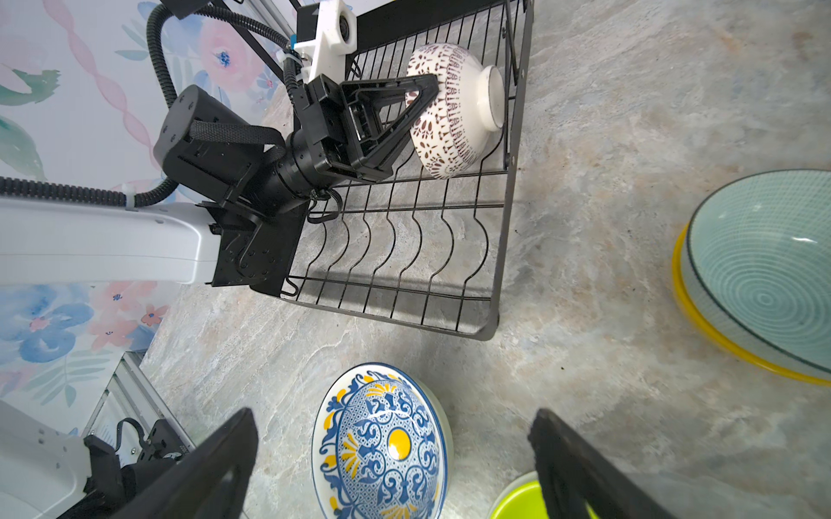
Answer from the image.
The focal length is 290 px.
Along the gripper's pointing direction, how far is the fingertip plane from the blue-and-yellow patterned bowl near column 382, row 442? About 0.108m.
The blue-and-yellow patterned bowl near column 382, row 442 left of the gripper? Yes.
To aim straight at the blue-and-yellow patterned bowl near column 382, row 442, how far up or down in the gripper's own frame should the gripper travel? Down: 0.173m.
